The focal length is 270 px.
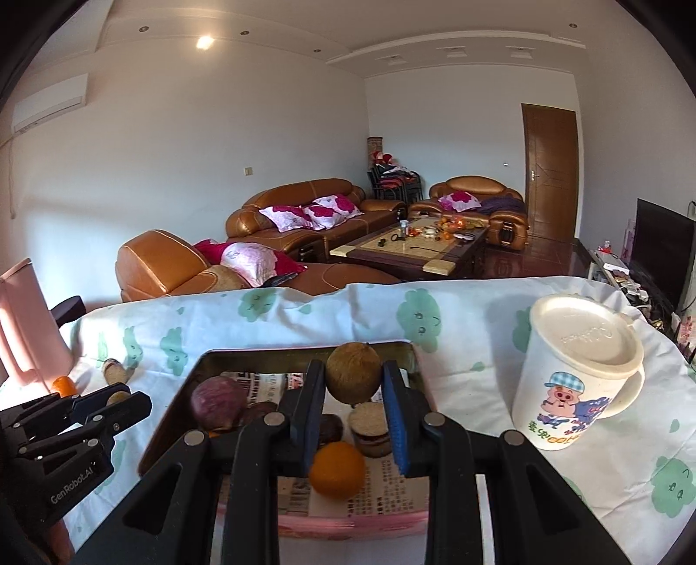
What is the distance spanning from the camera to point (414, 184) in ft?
12.619

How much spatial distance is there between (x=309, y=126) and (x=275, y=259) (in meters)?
2.659

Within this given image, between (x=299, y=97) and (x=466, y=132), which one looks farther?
(x=466, y=132)

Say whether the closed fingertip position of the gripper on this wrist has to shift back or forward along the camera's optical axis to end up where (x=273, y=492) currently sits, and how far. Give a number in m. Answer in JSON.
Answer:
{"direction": "back", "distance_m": 0.075}

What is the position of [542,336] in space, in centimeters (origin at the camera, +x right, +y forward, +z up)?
(11.7, 13.2, -2.3)

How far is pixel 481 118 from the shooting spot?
301.1 cm

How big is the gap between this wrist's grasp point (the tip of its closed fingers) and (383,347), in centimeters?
10.4

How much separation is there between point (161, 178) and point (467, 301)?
2602mm

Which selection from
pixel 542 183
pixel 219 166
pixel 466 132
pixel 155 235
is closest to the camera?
pixel 155 235

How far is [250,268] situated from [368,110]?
4210mm

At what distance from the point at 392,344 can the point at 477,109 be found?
4457mm

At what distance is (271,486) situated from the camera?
54 mm

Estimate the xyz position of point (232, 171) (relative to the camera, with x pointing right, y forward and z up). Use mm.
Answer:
(-1240, 2370, 1348)

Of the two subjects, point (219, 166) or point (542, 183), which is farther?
point (542, 183)

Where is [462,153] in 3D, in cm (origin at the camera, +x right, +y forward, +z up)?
(172.7, 343.8, 226.5)

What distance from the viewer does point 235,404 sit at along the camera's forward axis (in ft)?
0.604

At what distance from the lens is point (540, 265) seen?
2.546 m

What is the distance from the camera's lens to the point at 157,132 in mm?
1567

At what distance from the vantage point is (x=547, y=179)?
2.899 metres

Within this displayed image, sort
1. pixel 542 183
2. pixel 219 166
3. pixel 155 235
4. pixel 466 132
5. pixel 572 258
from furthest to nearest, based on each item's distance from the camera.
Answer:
pixel 466 132, pixel 542 183, pixel 572 258, pixel 219 166, pixel 155 235

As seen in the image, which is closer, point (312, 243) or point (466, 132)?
point (312, 243)

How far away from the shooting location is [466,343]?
0.793 ft

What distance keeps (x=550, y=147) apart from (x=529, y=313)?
14.196 ft

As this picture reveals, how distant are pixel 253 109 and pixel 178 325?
3.109 metres

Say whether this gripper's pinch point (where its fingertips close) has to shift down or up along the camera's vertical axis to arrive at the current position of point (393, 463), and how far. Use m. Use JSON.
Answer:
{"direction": "down", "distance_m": 0.081}

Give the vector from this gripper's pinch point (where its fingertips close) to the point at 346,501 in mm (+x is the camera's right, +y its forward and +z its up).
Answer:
(-4, 11, -98)

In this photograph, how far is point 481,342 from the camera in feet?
0.779
